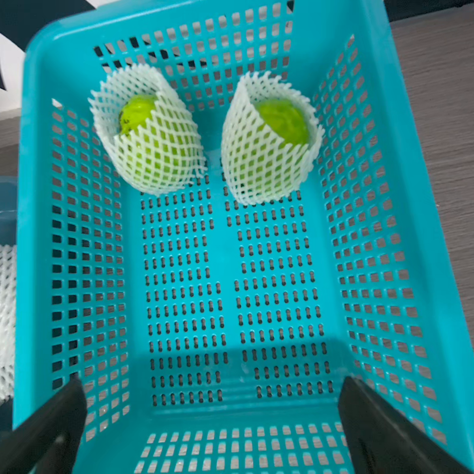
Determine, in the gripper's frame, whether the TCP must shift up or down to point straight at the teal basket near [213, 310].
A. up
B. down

B

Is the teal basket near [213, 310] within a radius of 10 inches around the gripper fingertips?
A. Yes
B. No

A

